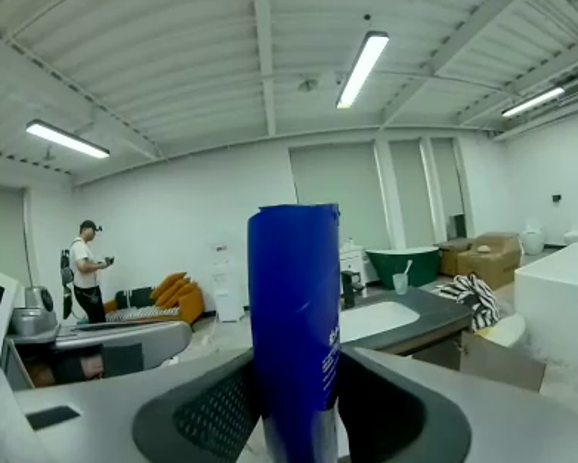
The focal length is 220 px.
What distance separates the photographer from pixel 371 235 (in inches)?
144.70

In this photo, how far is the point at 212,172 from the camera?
352.1cm

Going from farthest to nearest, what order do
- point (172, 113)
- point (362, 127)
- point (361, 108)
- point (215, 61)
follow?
point (362, 127) → point (361, 108) → point (172, 113) → point (215, 61)

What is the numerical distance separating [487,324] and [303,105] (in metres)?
3.24

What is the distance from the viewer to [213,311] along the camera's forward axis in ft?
11.51

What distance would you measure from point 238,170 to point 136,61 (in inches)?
85.62

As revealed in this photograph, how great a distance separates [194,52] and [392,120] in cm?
317.2

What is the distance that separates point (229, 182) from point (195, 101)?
139.7 cm

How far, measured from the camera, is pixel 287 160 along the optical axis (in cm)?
361.8

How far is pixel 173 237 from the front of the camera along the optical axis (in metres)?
3.46

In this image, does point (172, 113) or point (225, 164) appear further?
point (225, 164)

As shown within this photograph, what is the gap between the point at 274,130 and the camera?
126.42 inches

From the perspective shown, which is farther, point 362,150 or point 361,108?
point 362,150

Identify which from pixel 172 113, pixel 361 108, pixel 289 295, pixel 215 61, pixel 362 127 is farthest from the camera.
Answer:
pixel 362 127

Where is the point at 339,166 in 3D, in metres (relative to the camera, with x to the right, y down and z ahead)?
(0.853, -1.123, 3.687)

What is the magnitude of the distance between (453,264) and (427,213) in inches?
46.43

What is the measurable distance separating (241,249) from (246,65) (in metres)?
2.52

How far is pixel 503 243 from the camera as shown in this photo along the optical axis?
223.1cm

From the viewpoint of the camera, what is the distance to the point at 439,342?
685 mm

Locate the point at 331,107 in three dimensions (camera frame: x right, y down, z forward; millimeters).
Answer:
(612, -1843, 3027)

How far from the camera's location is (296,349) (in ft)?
0.28

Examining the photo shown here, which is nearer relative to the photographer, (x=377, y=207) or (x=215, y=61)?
(x=215, y=61)

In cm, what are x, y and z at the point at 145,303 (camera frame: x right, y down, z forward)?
(-243.2, 119.4, 332.5)
